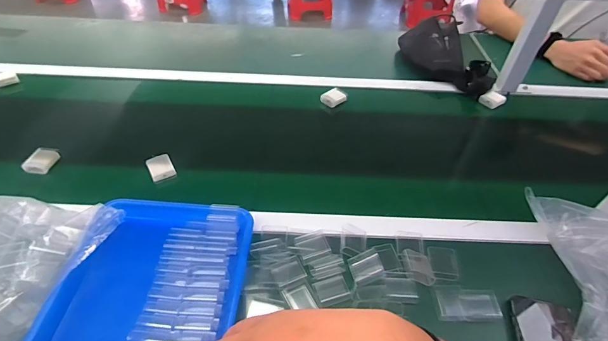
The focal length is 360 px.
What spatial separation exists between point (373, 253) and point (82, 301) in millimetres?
417

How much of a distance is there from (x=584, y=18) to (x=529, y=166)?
2.442 ft

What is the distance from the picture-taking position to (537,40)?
801mm

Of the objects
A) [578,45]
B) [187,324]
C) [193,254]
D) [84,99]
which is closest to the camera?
[187,324]

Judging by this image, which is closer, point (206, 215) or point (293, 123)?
point (206, 215)

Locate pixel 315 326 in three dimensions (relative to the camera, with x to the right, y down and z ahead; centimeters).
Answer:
(0.8, 10.4, 23.8)

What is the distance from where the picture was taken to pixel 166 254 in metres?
0.498

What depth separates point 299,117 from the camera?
823 mm

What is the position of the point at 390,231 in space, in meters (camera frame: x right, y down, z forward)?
(0.140, 0.098, 0.579)

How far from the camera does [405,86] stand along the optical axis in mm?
904

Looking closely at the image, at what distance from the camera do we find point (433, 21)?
99.5 cm

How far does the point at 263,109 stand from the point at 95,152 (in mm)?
351

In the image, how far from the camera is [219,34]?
3.732 ft

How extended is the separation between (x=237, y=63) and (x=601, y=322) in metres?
1.094

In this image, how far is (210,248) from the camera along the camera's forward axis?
20.29 inches

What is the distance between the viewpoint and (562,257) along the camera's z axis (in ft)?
1.676

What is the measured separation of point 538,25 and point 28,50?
1339 mm

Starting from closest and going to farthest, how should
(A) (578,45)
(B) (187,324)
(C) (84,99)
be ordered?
(B) (187,324) → (C) (84,99) → (A) (578,45)

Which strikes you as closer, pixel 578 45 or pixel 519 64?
pixel 519 64

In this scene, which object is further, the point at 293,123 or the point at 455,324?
the point at 293,123

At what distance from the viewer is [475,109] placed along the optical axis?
887 millimetres

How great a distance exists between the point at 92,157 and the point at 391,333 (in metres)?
0.669

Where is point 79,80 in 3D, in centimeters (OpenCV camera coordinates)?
(-53.4, -21.5, 85.1)
